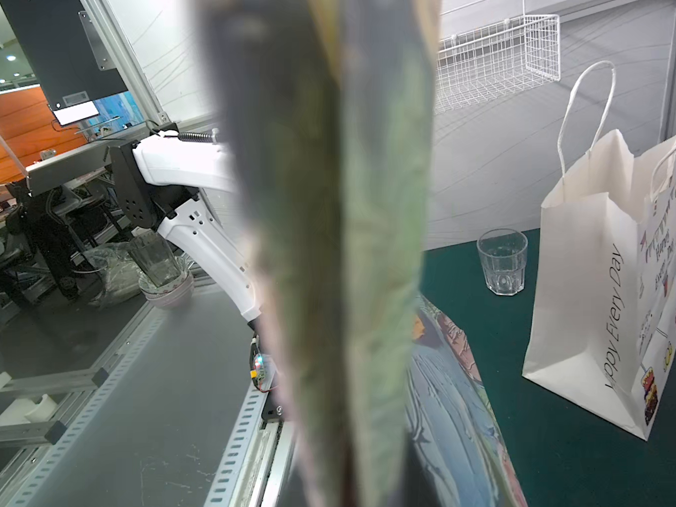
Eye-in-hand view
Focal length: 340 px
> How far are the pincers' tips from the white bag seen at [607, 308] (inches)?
15.5 inches
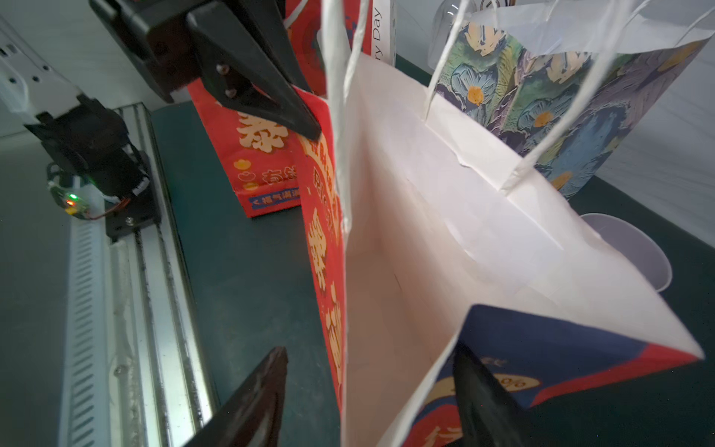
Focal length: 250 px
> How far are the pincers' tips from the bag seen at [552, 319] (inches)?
2.4 inches
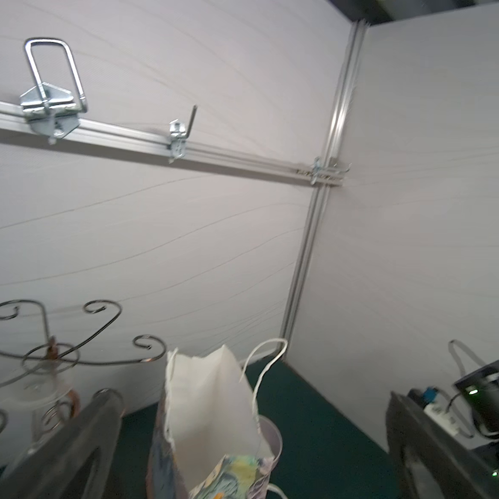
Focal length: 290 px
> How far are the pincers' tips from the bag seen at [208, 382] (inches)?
17.1 inches
